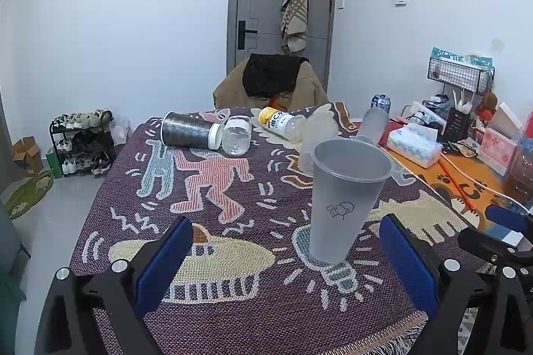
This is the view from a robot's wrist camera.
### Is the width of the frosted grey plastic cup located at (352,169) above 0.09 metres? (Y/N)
N

